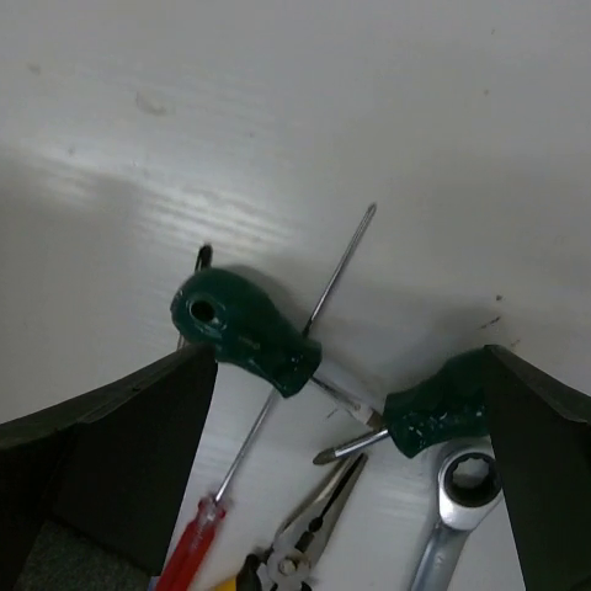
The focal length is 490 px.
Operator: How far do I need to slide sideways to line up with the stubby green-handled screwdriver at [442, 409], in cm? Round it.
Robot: right by 4 cm
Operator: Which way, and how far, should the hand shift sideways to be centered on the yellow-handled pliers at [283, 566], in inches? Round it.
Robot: left by 1 in
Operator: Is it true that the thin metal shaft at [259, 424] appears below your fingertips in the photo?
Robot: yes
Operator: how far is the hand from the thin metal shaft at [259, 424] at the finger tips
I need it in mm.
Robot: roughly 86 mm
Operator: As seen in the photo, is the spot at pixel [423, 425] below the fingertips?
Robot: yes
